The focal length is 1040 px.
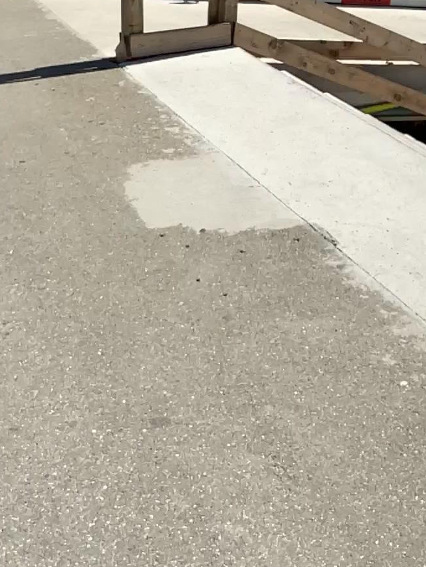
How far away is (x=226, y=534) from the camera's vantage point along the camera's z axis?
2.10 metres

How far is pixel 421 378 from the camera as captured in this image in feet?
8.43

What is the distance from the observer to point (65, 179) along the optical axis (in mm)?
3909

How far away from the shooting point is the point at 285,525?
212 centimetres

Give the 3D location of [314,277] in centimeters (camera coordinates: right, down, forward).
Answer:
(30, -2, 309)

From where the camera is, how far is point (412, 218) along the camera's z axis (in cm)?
343

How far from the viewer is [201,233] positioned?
134 inches

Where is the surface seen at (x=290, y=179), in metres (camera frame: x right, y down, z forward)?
(0.28, -0.38, 3.79)

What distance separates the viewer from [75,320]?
9.57 ft

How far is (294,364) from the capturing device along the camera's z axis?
2.66 metres

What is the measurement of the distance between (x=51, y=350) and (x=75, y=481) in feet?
1.88

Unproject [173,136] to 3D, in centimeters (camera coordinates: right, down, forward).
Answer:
(-17, -61, 430)

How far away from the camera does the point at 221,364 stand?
105 inches
